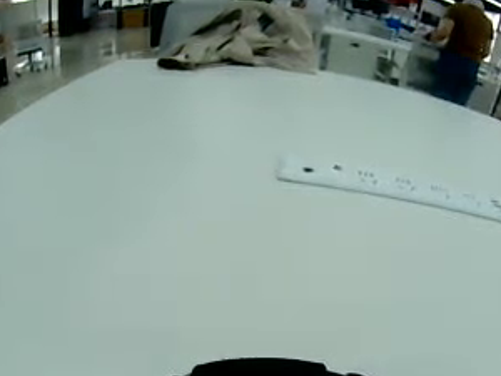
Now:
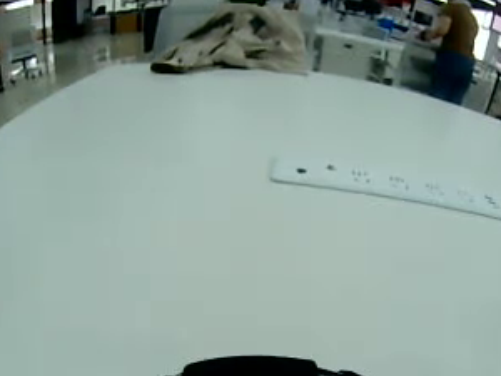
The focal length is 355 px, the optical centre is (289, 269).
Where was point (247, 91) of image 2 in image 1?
[254, 88]
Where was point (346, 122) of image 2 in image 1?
[353, 122]
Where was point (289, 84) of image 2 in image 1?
[296, 82]
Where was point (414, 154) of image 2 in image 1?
[421, 155]
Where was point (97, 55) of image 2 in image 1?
[103, 50]
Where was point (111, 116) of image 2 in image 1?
[117, 111]
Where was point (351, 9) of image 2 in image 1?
[358, 8]
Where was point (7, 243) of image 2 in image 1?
[12, 237]
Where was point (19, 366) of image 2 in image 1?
[23, 362]
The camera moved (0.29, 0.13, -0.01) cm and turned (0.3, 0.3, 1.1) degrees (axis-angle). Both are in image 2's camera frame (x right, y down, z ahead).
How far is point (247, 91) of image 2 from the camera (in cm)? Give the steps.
Same point in image 1: (254, 88)
Lens distortion: too large to triangulate
Estimated depth ≈ 56.8 cm
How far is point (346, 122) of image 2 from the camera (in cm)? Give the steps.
Same point in image 1: (353, 122)
Lens distortion: too large to triangulate
Estimated depth ≈ 49.7 cm
